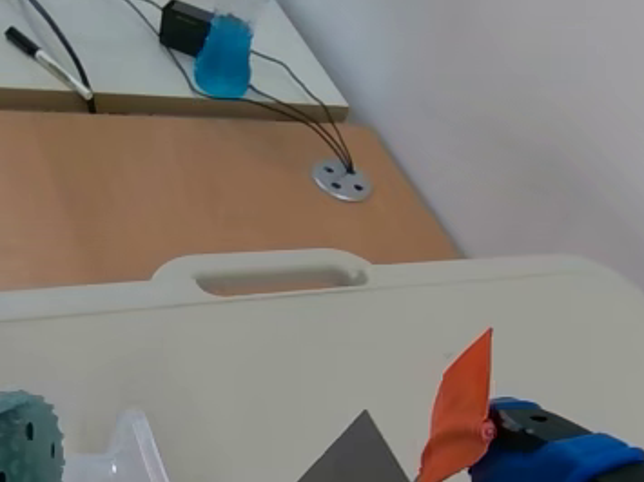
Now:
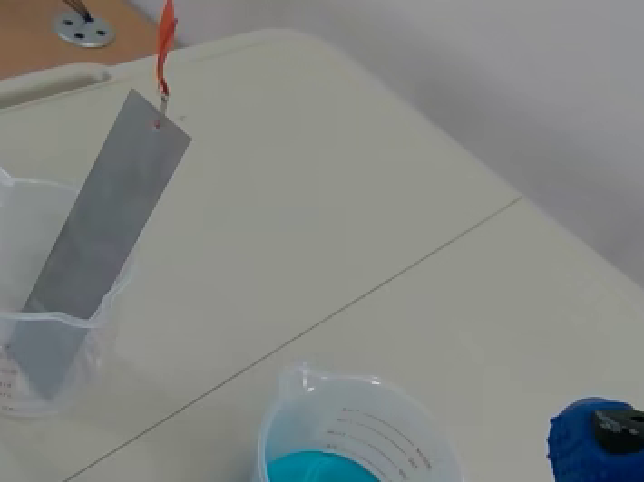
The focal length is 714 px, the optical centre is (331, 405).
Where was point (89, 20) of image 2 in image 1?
[351, 172]
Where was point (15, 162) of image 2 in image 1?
[213, 374]
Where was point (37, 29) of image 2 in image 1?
[295, 171]
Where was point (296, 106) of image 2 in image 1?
[588, 369]
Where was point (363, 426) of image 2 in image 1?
out of view
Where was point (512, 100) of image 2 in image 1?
out of view
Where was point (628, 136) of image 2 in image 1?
out of view
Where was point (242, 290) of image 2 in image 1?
out of view
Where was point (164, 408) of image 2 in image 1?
out of view
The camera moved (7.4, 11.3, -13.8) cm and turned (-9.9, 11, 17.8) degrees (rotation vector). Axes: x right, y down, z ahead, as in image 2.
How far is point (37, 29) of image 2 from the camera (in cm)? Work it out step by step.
Same point in image 1: (295, 171)
Lens distortion: too large to triangulate
Estimated depth ≈ 87.0 cm
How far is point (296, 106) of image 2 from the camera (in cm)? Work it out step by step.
Same point in image 1: (588, 369)
Lens distortion: small
Corrected for the turn = (588, 369) rotated by (9.9, -11, -17.8) degrees = (407, 193)
Parallax in x = 407 - 296 = 111 px
Pixels from centre = 407 - 331 = 76 px
Depth = (focal length × move right - pixels from centre × move ahead) / parallax = (714 × 7.4 - 76 × (-13.8)) / 111 = (5283.6 - (-1048.8)) / 111 = 6332.4 / 111 = 57.0 cm
